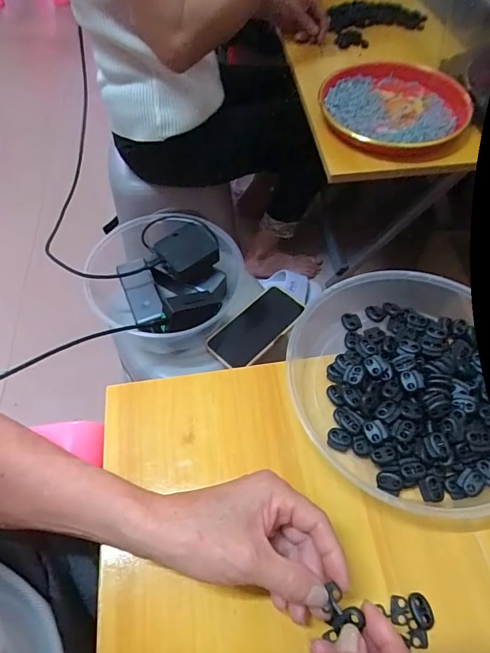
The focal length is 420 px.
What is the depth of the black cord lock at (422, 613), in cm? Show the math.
Edge pixels: (414, 592), (428, 630)
Actual size ≈ 2.9 cm
Apparent size = √((428 - 414)² + (630 - 592)²) = 40 px
Depth = focal length × actual size / apparent size = 420 × 2.9 / 40 = 30.4 cm
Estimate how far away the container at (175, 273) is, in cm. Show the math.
Edge pixels: (85, 287), (239, 251)
Actual size ≈ 25.5 cm
Apparent size = √((239 - 85)² + (287 - 251)²) = 158 px
Depth = focal length × actual size / apparent size = 420 × 25.5 / 158 = 67.8 cm
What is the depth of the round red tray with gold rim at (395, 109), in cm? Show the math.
Edge pixels: (321, 107), (473, 107)
Actual size ≈ 23.9 cm
Apparent size = 473 - 321 = 152 px
Depth = focal length × actual size / apparent size = 420 × 23.9 / 152 = 66.0 cm
